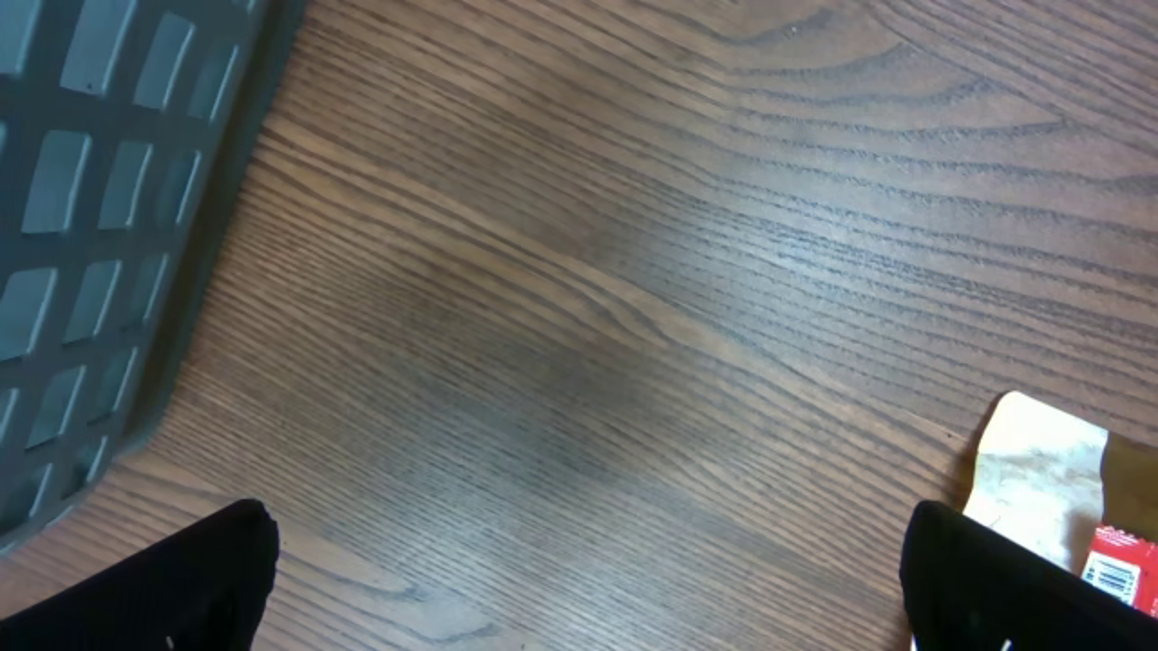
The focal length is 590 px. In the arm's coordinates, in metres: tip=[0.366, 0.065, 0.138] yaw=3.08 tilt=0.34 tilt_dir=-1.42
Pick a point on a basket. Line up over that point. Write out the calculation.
Basket: at (109, 216)
Going straight down, the gripper lands at: (605, 364)
Offset right in the picture ≈ -0.139 m
Offset up in the picture ≈ 0.055 m
Picture right, in the arm's axes = (cos(yaw), sin(yaw)) = (cos(3.08), sin(3.08)) = (-0.998, 0.062)
Picture up, in the arm's axes = (-sin(yaw), cos(yaw)) = (-0.062, -0.998)
Move = offset right × picture right + offset up × picture up = -0.139 × (-0.998, 0.062) + 0.055 × (-0.062, -0.998) = (0.135, -0.064) m
New position = tip + move = (0.366, 0.065) + (0.135, -0.064) = (0.501, 0.001) m
Length of the move = √(0.135² + (-0.064)²) = 0.149 m
Already lined up (within 0.02 m)? 0.149 ≥ 0.02, so no
